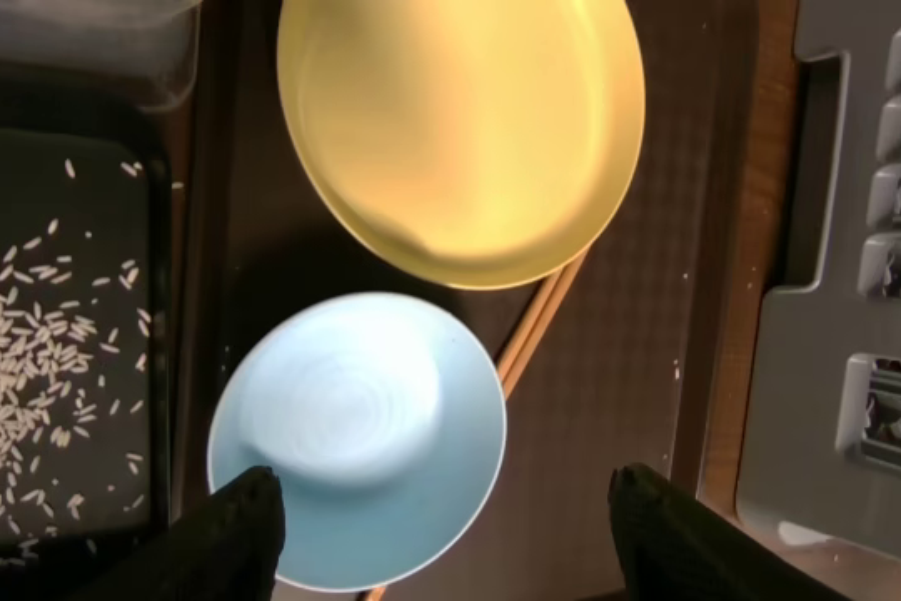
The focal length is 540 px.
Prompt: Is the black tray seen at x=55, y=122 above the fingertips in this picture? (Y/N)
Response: Y

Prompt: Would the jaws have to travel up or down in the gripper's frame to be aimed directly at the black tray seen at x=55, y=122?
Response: up

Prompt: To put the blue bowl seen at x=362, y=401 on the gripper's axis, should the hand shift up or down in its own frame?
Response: down

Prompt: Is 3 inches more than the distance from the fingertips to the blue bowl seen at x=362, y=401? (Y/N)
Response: N

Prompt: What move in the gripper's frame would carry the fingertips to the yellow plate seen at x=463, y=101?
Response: right 0.4 inches, then up 1.7 inches, then forward 8.1 inches

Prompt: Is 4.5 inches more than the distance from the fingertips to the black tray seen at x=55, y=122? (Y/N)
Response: N

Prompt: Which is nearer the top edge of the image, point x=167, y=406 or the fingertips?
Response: point x=167, y=406

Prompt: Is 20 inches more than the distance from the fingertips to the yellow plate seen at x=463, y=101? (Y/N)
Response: Y

